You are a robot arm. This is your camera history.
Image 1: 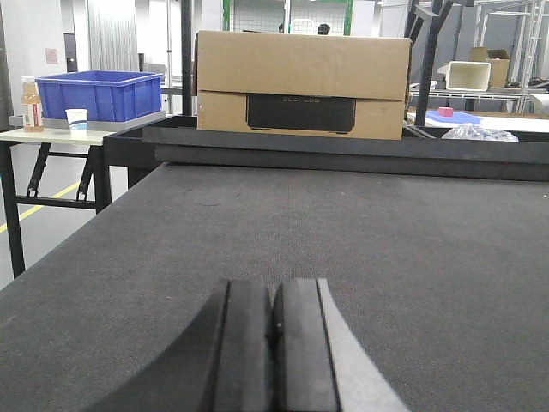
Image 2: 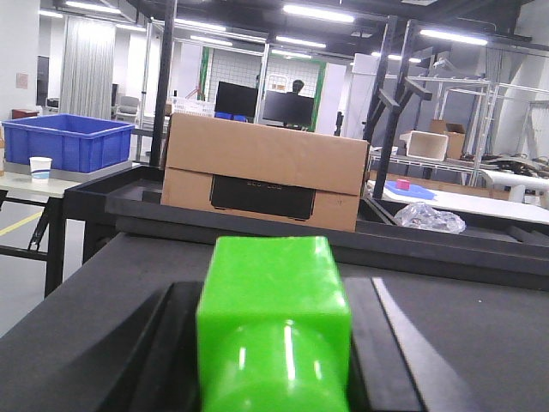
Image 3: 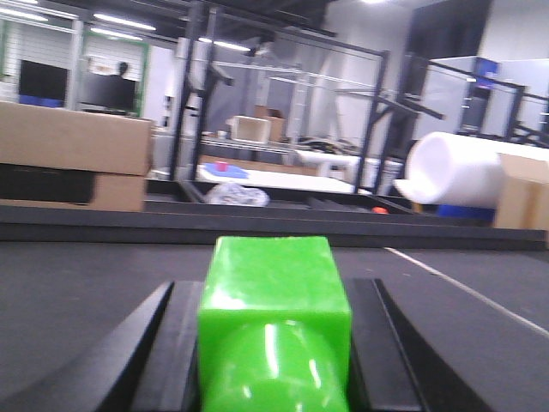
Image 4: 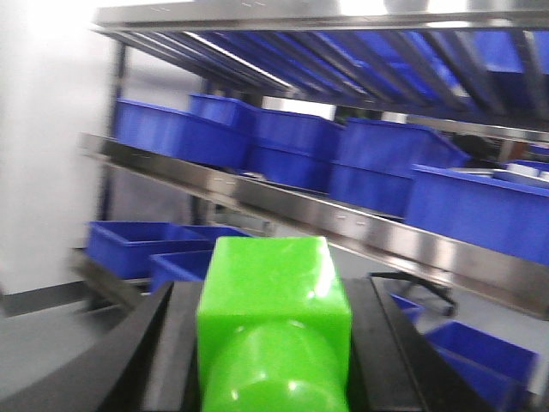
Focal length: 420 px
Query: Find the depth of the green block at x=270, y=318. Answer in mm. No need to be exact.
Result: 85
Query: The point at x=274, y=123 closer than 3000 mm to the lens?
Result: yes
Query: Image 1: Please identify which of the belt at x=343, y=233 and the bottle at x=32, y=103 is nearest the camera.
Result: belt
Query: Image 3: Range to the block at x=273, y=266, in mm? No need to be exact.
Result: 112
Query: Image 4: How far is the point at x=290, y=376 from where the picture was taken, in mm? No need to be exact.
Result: 76
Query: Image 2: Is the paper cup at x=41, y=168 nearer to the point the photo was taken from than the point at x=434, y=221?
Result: yes
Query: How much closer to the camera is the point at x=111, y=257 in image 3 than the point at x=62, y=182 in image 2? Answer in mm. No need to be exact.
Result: 481
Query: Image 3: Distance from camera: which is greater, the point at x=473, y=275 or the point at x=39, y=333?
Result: point at x=473, y=275
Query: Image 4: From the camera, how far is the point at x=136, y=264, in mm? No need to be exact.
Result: 1884
